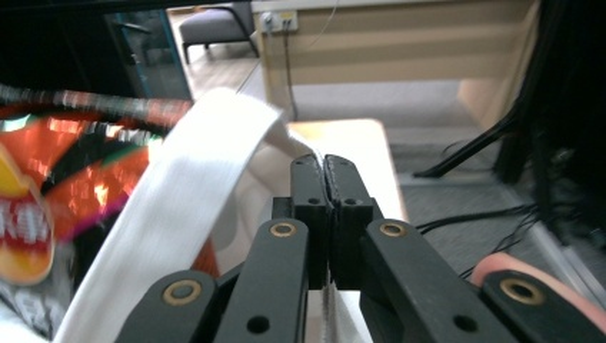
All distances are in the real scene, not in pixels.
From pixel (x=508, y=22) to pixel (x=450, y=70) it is one foot.
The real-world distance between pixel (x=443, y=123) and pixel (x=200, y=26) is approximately nine feet.
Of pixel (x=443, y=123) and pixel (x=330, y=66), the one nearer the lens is pixel (x=330, y=66).
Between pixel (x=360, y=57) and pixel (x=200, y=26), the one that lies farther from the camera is pixel (x=200, y=26).
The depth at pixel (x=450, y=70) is five feet.
